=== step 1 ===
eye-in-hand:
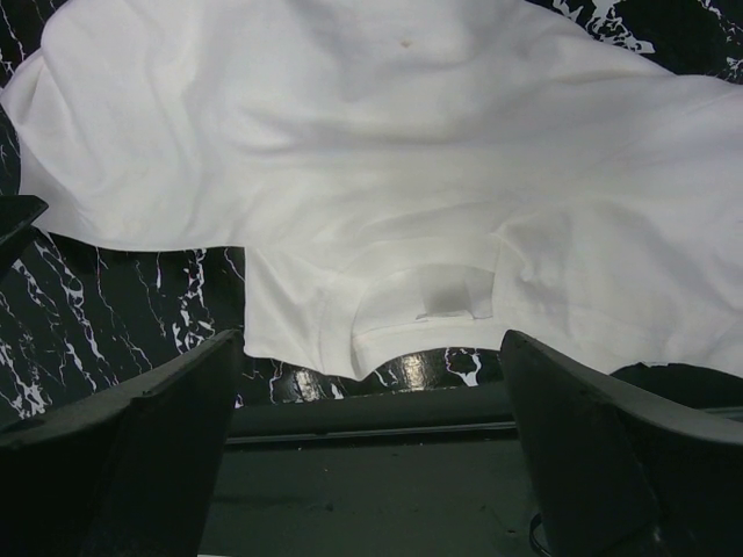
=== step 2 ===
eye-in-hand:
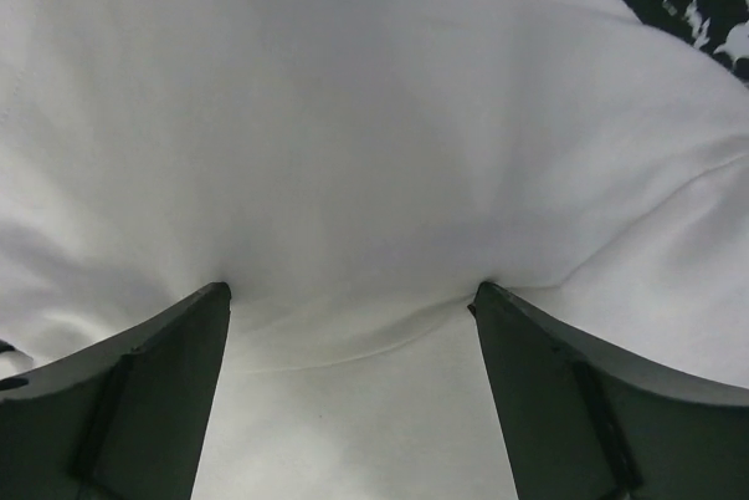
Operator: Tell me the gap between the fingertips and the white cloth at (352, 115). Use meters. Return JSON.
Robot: {"estimate_m": 0.054}
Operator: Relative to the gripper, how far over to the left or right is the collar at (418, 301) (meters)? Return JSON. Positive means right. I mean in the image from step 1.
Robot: {"right_m": 0.030}
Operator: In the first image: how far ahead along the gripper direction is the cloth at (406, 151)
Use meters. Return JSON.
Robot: {"estimate_m": 0.148}
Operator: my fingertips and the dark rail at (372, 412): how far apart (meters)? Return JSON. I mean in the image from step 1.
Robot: {"estimate_m": 0.216}
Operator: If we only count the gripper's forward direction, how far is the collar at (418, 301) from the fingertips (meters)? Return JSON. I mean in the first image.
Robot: {"estimate_m": 0.102}
